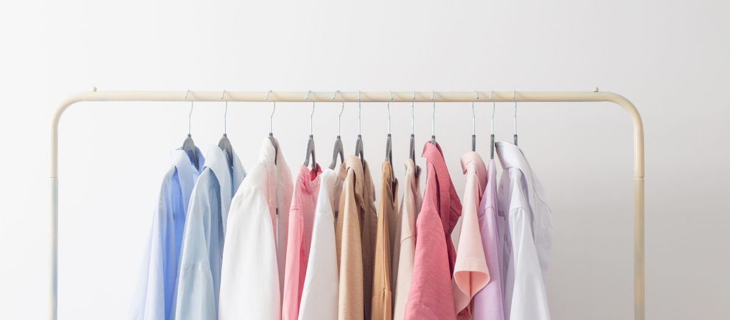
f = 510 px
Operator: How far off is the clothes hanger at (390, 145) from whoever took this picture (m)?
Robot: The distance between the camera and the clothes hanger at (390, 145) comes out to 0.87m.
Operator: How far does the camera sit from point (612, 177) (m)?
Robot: The distance between the lens and point (612, 177) is 1.25m.
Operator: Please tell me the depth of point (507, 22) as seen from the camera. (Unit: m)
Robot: The camera is separated from point (507, 22) by 1.25m.
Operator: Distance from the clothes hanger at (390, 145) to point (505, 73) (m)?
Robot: Measured in 3D, the distance from point (505, 73) to the clothes hanger at (390, 145) is 0.51m.
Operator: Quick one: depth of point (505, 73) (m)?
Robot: In this image, the depth of point (505, 73) is roughly 1.25m.
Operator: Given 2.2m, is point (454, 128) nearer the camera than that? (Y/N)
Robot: Y
